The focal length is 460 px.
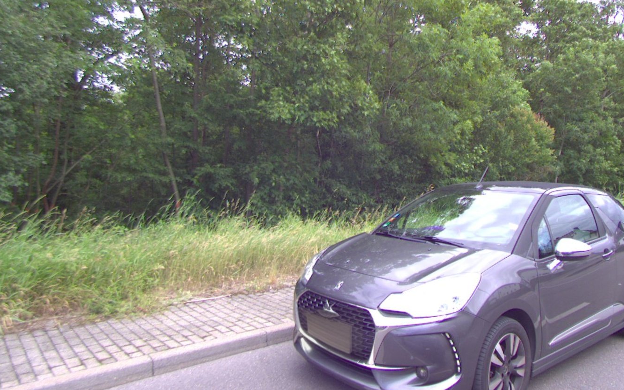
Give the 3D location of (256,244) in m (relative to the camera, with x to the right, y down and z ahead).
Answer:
(-0.73, 0.64, 6.23)

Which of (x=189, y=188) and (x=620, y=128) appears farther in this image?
(x=620, y=128)

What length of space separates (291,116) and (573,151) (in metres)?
17.0

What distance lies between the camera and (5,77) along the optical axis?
8.28m

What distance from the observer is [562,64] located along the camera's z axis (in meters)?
25.0

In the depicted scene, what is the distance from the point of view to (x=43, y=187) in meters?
13.9

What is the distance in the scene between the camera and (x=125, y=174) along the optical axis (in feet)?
39.1

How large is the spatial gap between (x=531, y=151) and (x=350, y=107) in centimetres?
941

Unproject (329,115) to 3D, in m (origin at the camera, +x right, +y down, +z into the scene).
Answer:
(0.44, -1.95, 11.66)

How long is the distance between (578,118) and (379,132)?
14.5 metres

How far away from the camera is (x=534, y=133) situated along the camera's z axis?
17727 mm

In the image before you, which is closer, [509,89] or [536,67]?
[509,89]

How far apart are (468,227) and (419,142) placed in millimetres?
10725

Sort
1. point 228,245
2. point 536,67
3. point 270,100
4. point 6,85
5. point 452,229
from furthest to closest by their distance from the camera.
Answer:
1. point 536,67
2. point 270,100
3. point 6,85
4. point 228,245
5. point 452,229

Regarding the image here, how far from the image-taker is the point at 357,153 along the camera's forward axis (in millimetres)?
15303

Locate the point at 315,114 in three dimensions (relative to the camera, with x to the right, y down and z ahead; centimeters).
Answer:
(9, -197, 1175)

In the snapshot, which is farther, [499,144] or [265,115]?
[499,144]

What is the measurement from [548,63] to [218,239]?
71.5ft

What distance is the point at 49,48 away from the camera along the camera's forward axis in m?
8.96

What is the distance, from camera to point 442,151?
16.5 metres

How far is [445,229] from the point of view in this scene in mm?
4294

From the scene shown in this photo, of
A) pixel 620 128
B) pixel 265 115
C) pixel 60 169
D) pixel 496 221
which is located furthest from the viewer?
pixel 620 128

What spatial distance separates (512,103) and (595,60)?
6166 mm
